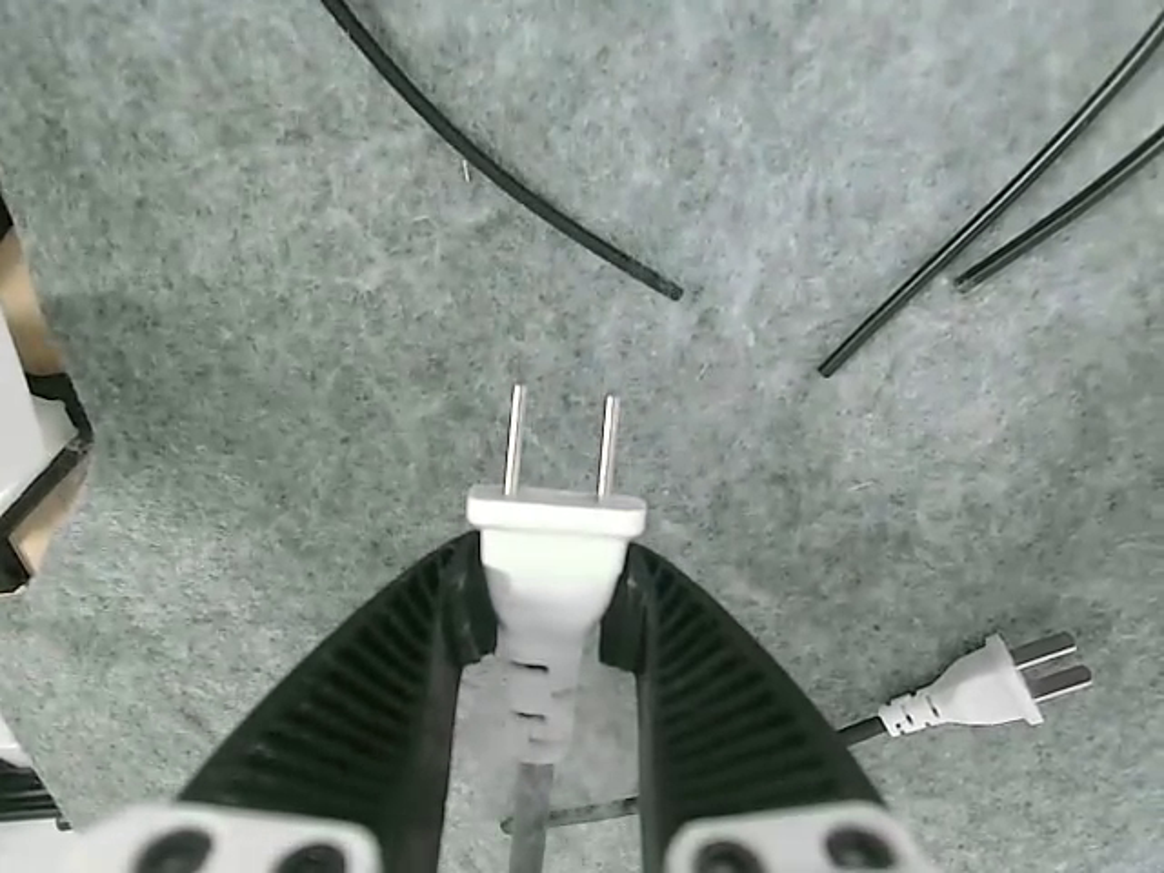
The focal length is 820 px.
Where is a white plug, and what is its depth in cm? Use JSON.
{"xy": [551, 544], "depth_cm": 12.3}
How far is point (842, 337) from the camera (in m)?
0.185
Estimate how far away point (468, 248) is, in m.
0.185
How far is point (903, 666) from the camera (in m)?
0.222
